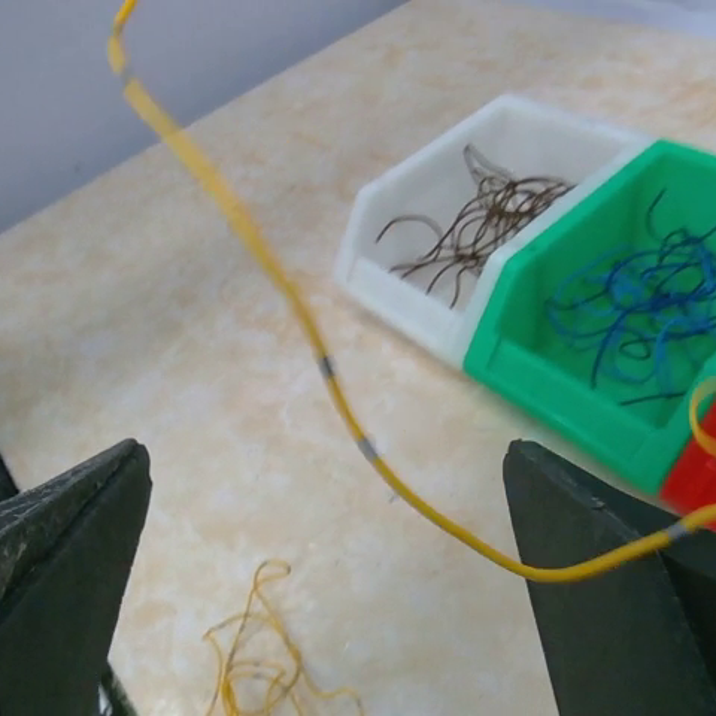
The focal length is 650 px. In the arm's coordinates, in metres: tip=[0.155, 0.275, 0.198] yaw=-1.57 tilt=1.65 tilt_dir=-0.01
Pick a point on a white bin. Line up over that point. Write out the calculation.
White bin: pixel (533, 137)
Where the gripper would land: (424, 706)
Error right in the picture: about 0.114 m
Error up in the picture: about 0.334 m
Picture right, in the arm's axes = (cos(yaw), sin(yaw)) = (cos(-1.57), sin(-1.57)) = (0.001, -1.000)
Picture up, in the arm's axes = (-sin(yaw), cos(yaw)) = (1.000, 0.001)
Move = error right * picture right + error up * picture up = 0.114 * (0.001, -1.000) + 0.334 * (1.000, 0.001) = (0.334, -0.114) m
Target = tip + move = (0.155, 0.275) + (0.334, -0.114) = (0.489, 0.161) m
Length of the move = sqrt(0.334^2 + (-0.114)^2) = 0.353 m
Lined up before moving (within 0.02 m)? 0.353 >= 0.02, so no
